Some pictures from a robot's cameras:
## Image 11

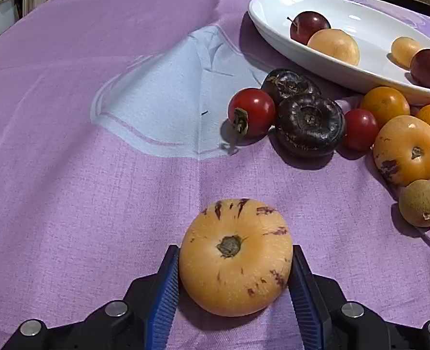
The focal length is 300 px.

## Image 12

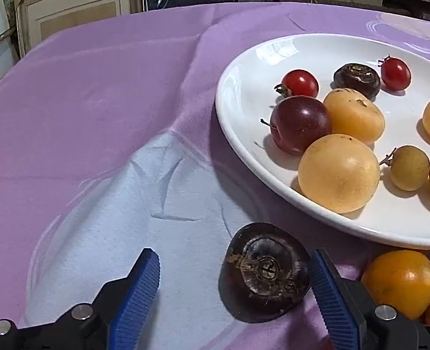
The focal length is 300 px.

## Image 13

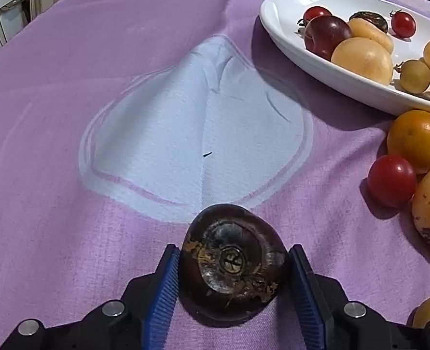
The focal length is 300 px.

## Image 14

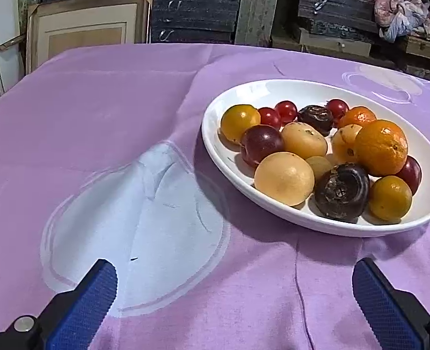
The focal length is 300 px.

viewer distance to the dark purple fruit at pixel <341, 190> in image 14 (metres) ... 0.216
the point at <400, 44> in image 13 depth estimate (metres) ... 0.264
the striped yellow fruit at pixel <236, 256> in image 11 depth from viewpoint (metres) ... 0.101
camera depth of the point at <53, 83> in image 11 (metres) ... 0.236
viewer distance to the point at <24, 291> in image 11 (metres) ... 0.113
